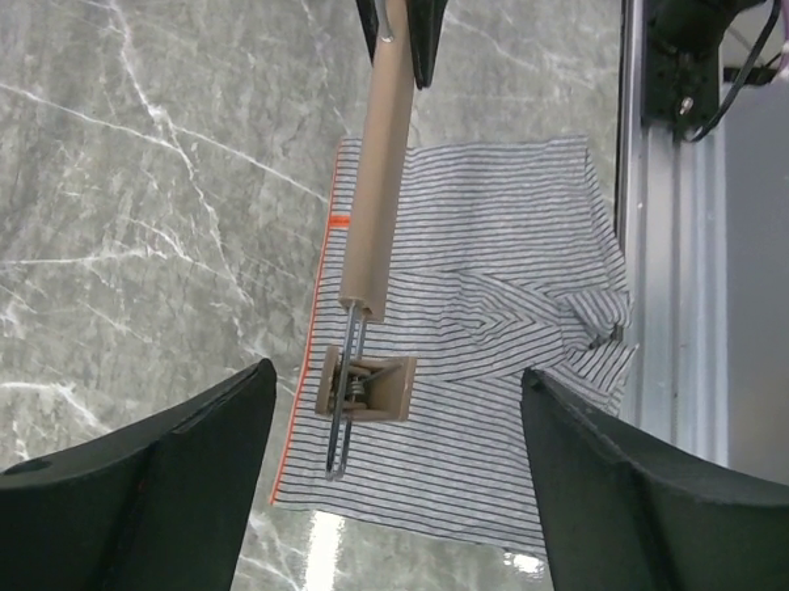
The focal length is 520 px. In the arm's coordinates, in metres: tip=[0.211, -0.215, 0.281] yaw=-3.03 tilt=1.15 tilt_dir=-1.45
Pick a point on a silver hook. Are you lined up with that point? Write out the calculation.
Silver hook: pixel (385, 33)
Going straight down, the gripper lands at: (398, 381)
Gap right in the image ≈ -0.007 m
Gap up in the image ≈ 0.118 m
Image right, in the arm's axes = (cos(yaw), sin(yaw)) = (cos(-3.03), sin(-3.03)) = (-0.994, -0.111)
Image up, in the arm's axes = (-sin(yaw), cos(yaw)) = (0.111, -0.994)
Move = gap right · image right + gap up · image up = -0.007 · (-0.994, -0.111) + 0.118 · (0.111, -0.994) = (0.020, -0.117) m
Goal = tip + move = (0.211, -0.215) + (0.020, -0.117) = (0.231, -0.332) m
Length of the move = √(0.020² + (-0.117)²) = 0.119 m
Lined up (within 0.02 m)? 0.119 ≥ 0.02, so no
